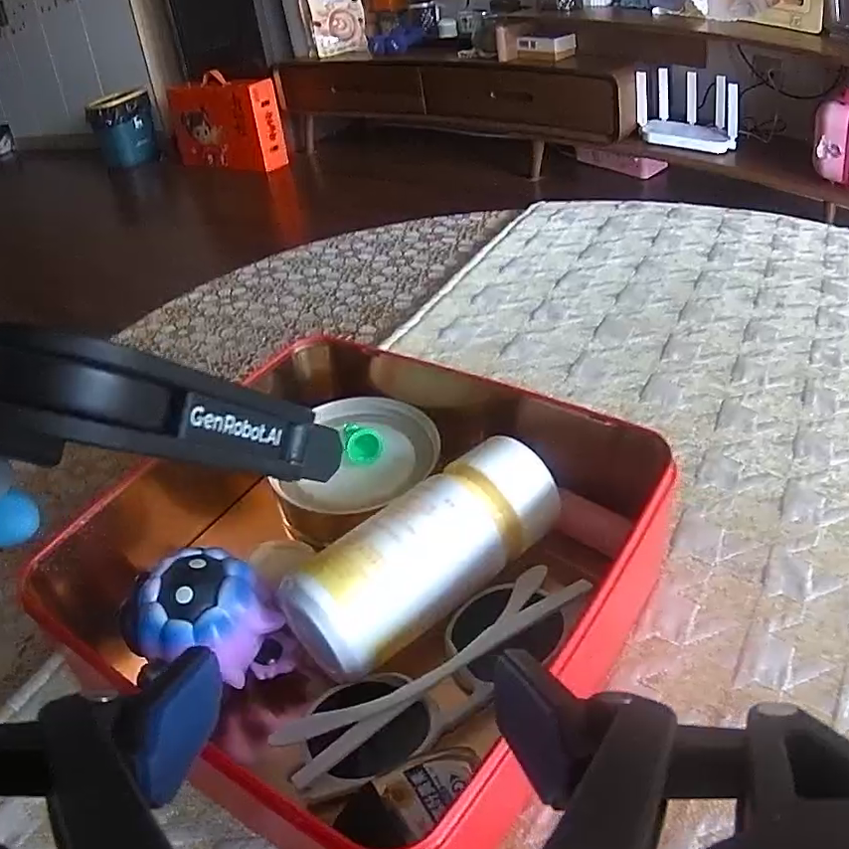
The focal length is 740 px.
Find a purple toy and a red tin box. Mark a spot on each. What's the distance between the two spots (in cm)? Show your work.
Purple toy: pixel (202, 595), depth ≈ 24.4 cm
Red tin box: pixel (615, 474), depth ≈ 27.5 cm
Offset across the image ≈ 15.7 cm
Depth offset = 27.5 - 24.4 = 3.1 cm
Straight-line distance = √(offset across the image² + depth offset²) = √(15.7² + 3.1²) = 16.0 cm
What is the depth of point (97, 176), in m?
2.67
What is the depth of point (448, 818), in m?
0.17
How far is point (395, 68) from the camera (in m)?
1.83
